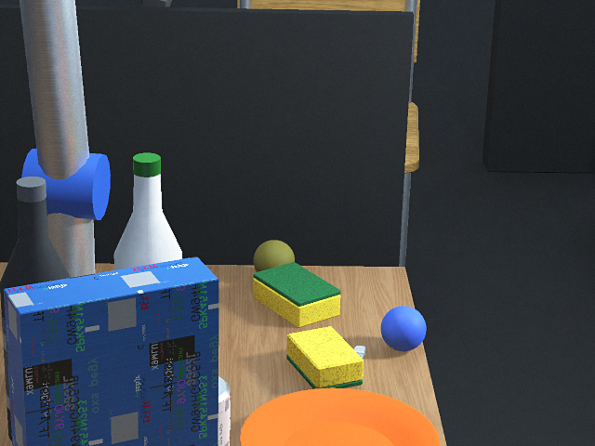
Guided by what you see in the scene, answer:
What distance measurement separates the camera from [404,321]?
1.82 meters

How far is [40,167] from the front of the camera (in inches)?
71.29

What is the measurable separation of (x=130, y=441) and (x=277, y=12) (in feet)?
2.86

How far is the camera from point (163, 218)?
1.63 metres

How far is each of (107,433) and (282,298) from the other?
56.4cm

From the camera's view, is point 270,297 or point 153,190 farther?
point 270,297

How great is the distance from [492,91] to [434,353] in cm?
120.5

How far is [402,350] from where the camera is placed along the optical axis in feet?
6.01

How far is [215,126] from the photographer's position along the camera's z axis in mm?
2156

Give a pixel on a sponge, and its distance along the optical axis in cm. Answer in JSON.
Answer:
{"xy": [297, 295], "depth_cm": 190.3}

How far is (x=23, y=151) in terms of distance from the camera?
7.091 feet

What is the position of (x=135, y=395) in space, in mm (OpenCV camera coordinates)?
(-151, 161, 1378)

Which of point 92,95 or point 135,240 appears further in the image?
point 92,95

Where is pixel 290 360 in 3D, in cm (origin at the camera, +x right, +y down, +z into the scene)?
(-0.9, 16.8, 180.9)

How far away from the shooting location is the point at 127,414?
138.2cm

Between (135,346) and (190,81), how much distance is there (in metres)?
0.83

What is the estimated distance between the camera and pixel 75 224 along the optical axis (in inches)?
72.29

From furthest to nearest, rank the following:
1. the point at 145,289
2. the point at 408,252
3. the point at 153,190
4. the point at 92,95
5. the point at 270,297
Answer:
the point at 408,252
the point at 92,95
the point at 270,297
the point at 153,190
the point at 145,289
